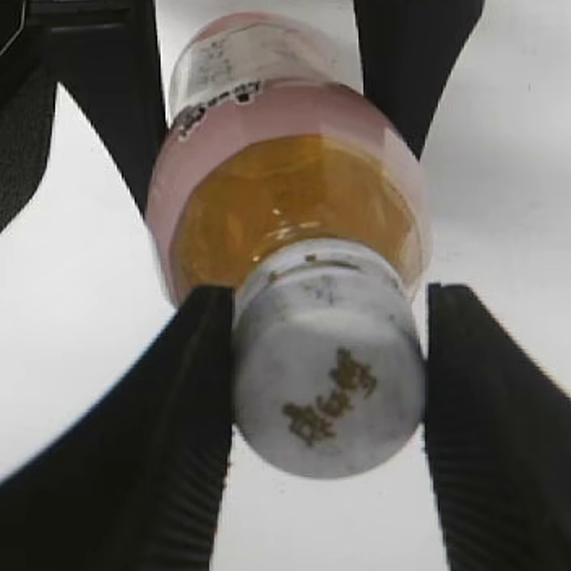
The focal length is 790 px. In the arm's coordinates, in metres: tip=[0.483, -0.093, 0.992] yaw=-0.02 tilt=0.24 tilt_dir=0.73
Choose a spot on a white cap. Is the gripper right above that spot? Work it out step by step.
White cap: at (325, 336)
Spot straight below the gripper: (333, 347)
Gap right in the picture ≈ -0.002 m
Gap up in the picture ≈ 0.004 m
Picture right, in the arm's axes = (cos(yaw), sin(yaw)) = (cos(-0.02), sin(-0.02)) = (1.000, -0.020)
Picture up, in the arm's axes = (-sin(yaw), cos(yaw)) = (0.020, 1.000)
Move = gap right · picture right + gap up · picture up = -0.002 · (1.000, -0.020) + 0.004 · (0.020, 1.000) = (-0.002, 0.004) m
Target = tip + move = (0.483, -0.093) + (-0.002, 0.004) = (0.481, -0.089) m
Length of the move = √((-0.002)² + 0.004²) = 0.004 m
Lined up (within 0.02 m)? 0.004 < 0.02, so yes
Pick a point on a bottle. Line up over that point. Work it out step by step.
Bottle: at (289, 187)
Spot straight below the gripper: (333, 347)
Gap right in the picture ≈ -0.001 m
Gap up in the picture ≈ 0.016 m
Picture right, in the arm's axes = (cos(yaw), sin(yaw)) = (cos(-0.02), sin(-0.02)) = (1.000, -0.020)
Picture up, in the arm's axes = (-sin(yaw), cos(yaw)) = (0.020, 1.000)
Move = gap right · picture right + gap up · picture up = -0.001 · (1.000, -0.020) + 0.016 · (0.020, 1.000) = (-0.001, 0.016) m
Target = tip + move = (0.483, -0.093) + (-0.001, 0.016) = (0.482, -0.077) m
Length of the move = √((-0.001)² + 0.016²) = 0.016 m
Already lined up (within 0.02 m)? 0.016 < 0.02, so yes
